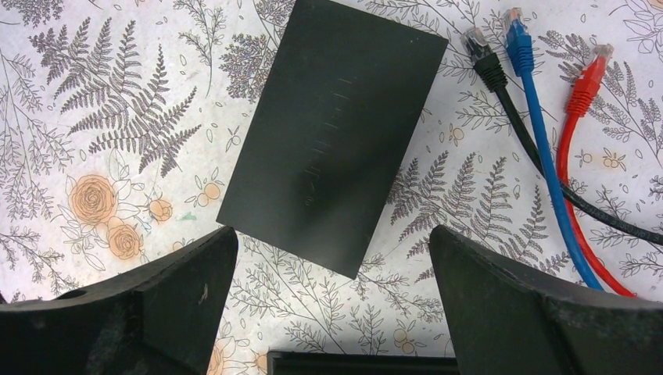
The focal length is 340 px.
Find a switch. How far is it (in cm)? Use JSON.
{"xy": [336, 133], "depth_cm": 21.2}
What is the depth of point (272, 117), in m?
0.216
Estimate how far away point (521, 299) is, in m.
0.076
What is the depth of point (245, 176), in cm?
21.9
